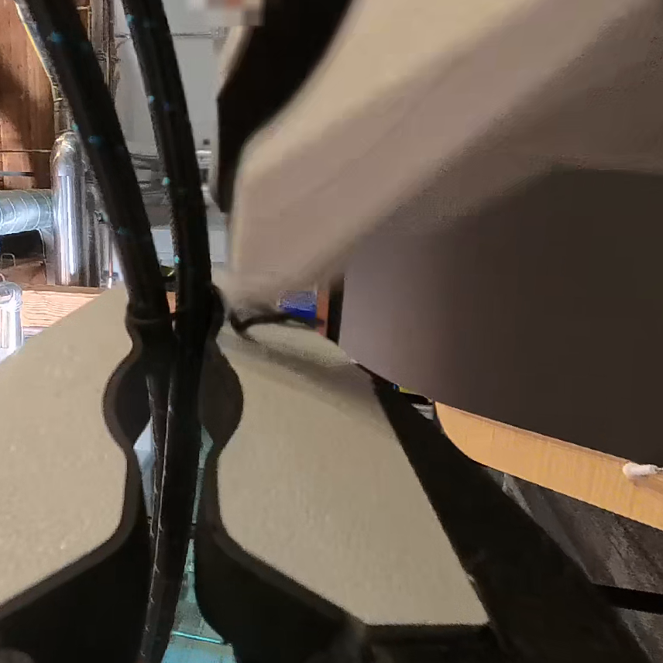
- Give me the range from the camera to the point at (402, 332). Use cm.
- The point at (402, 332) appears at a camera distance of 59.8cm.
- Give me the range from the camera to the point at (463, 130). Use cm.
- The point at (463, 130) appears at a camera distance of 6.3cm.
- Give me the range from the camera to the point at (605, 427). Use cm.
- The point at (605, 427) appears at a camera distance of 45.3cm.
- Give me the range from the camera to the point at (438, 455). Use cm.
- The point at (438, 455) appears at a camera distance of 8.8cm.
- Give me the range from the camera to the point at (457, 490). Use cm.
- The point at (457, 490) appears at a camera distance of 8.4cm.
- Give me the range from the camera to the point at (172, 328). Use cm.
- The point at (172, 328) appears at a camera distance of 10.6cm.
